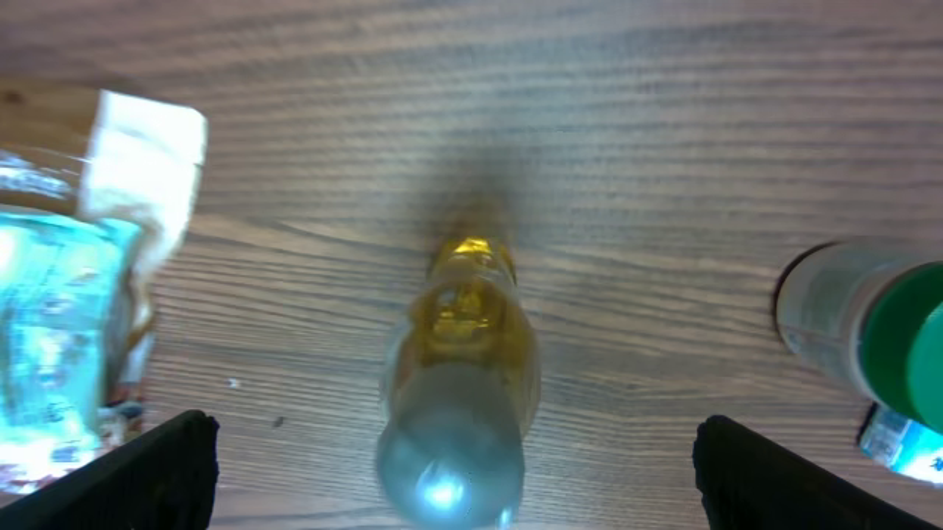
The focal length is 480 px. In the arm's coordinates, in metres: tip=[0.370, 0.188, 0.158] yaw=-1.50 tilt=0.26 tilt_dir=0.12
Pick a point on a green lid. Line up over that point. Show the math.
Green lid: at (902, 333)
Spot straight below the gripper: (473, 278)
Gap right in the picture ≈ 0.158 m
Gap up in the picture ≈ -0.003 m
Picture right, in the arm's axes = (cos(yaw), sin(yaw)) = (cos(-1.50), sin(-1.50)) = (0.071, -0.997)
Picture up, in the arm's axes = (-sin(yaw), cos(yaw)) = (0.997, 0.071)
Move = gap right × picture right + gap up × picture up = 0.158 × (0.071, -0.997) + (-0.003) × (0.997, 0.071) = (0.008, -0.158) m
Goal = tip + move = (0.370, 0.188) + (0.008, -0.158) = (0.378, 0.030) m
Length of the move = √(0.008² + (-0.158)²) = 0.158 m
Lined up already (within 0.02 m)? 0.158 ≥ 0.02, so no
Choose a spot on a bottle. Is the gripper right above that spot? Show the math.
Bottle: at (859, 299)
Spot straight below the gripper: (473, 278)
Gap right in the picture ≈ 0.159 m
Gap up in the picture ≈ 0.004 m
Picture right, in the arm's axes = (cos(yaw), sin(yaw)) = (cos(-1.50), sin(-1.50)) = (0.071, -0.997)
Picture up, in the arm's axes = (-sin(yaw), cos(yaw)) = (0.997, 0.071)
Move = gap right × picture right + gap up × picture up = 0.159 × (0.071, -0.997) + 0.004 × (0.997, 0.071) = (0.015, -0.158) m
Goal = tip + move = (0.370, 0.188) + (0.015, -0.158) = (0.385, 0.030) m
Length of the move = √(0.015² + (-0.158)²) = 0.159 m
Lined up (within 0.02 m)? 0.159 ≥ 0.02, so no
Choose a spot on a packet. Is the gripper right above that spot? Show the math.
Packet: at (103, 147)
Spot straight below the gripper: (473, 278)
Gap right in the picture ≈ -0.176 m
Gap up in the picture ≈ 0.067 m
Picture right, in the arm's axes = (cos(yaw), sin(yaw)) = (cos(-1.50), sin(-1.50)) = (0.071, -0.997)
Picture up, in the arm's axes = (-sin(yaw), cos(yaw)) = (0.997, 0.071)
Move = gap right × picture right + gap up × picture up = -0.176 × (0.071, -0.997) + 0.067 × (0.997, 0.071) = (0.054, 0.180) m
Goal = tip + move = (0.370, 0.188) + (0.054, 0.180) = (0.424, 0.368) m
Length of the move = √(0.054² + 0.180²) = 0.188 m
Lined up (within 0.02 m)? 0.188 ≥ 0.02, so no
